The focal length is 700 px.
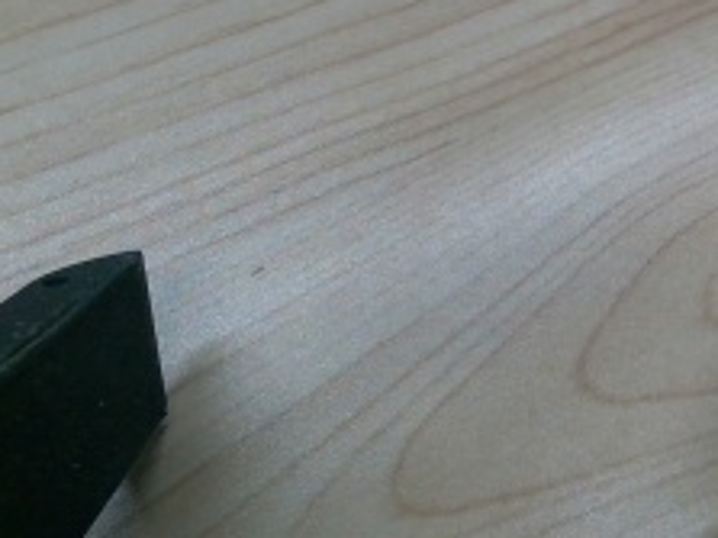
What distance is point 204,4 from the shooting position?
5.07 inches

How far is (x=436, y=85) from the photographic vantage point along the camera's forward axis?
0.384 ft

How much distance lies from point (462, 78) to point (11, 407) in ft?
0.276

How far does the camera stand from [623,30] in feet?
0.388

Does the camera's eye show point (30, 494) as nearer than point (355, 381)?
Yes

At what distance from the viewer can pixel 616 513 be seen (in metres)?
0.086

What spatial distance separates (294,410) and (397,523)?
2.0 centimetres

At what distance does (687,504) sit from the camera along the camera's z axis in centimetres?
8.5

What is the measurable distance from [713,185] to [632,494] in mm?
50

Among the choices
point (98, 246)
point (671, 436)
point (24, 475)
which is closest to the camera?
point (24, 475)

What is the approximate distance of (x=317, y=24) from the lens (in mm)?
125

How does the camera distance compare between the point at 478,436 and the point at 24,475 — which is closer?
the point at 24,475

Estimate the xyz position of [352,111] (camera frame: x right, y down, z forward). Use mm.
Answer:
(-1, -26, 116)

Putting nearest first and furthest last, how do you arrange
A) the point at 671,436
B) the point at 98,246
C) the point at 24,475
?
the point at 24,475, the point at 671,436, the point at 98,246

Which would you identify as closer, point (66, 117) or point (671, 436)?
point (671, 436)

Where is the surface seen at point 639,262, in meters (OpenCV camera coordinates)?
(0.042, -0.001, 0.100)

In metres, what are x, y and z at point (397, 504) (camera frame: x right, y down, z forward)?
(0.005, 0.030, 0.090)

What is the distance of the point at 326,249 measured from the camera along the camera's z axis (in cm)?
10.6

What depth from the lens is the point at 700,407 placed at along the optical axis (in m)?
0.090

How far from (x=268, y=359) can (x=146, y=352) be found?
2.0cm

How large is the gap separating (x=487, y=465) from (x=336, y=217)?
43 mm

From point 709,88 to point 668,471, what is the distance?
0.065 meters

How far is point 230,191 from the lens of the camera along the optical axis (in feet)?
0.367
